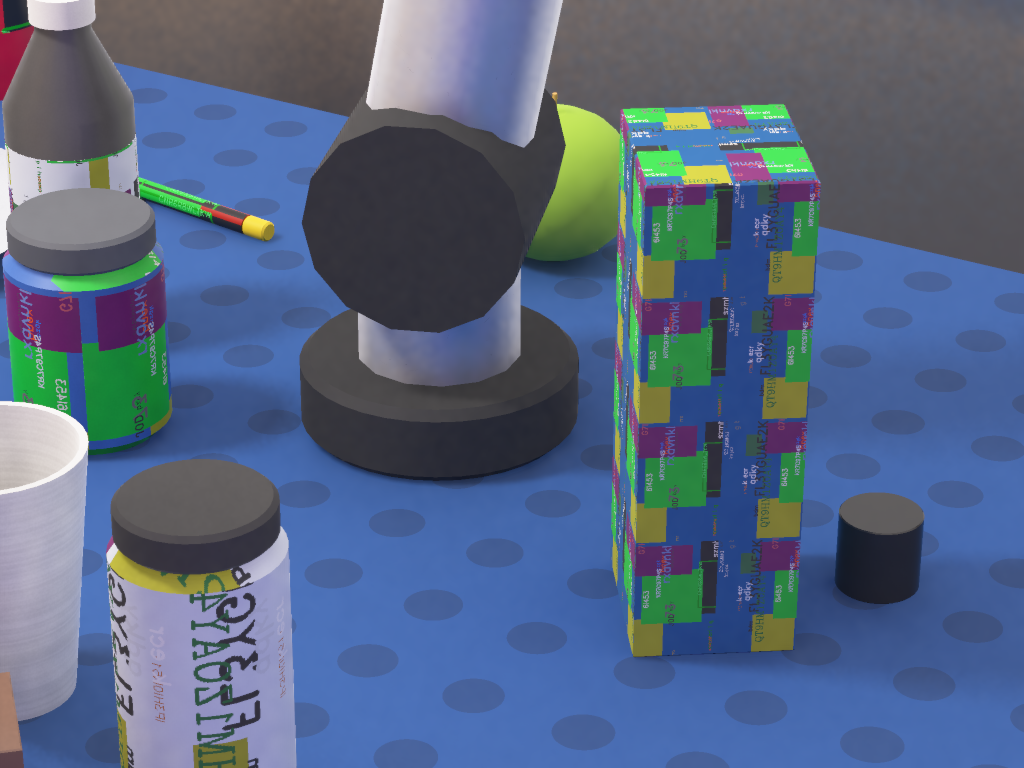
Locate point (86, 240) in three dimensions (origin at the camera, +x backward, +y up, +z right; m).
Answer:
(-1.251, 0.061, -0.182)

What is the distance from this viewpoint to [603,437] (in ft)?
4.305

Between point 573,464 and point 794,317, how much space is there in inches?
8.89

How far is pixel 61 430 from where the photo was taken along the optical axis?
1.106 meters

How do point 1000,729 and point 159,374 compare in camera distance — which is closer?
point 1000,729

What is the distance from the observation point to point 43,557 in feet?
3.527

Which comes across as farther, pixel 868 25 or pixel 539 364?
pixel 868 25

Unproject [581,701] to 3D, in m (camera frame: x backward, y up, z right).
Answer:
(-1.122, -0.122, 0.027)

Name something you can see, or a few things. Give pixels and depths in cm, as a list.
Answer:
- cylinder [879,548]: 117.4 cm
- box [711,376]: 109.5 cm

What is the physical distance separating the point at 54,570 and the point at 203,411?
0.259 m

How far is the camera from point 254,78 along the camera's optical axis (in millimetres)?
2059

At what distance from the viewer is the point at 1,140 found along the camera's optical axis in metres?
1.619

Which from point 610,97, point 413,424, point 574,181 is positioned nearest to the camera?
point 413,424

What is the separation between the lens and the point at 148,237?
1.268 metres

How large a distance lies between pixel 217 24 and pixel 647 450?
3.355ft

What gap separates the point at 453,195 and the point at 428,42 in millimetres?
64

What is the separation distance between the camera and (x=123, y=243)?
125.4 centimetres

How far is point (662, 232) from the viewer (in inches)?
41.97
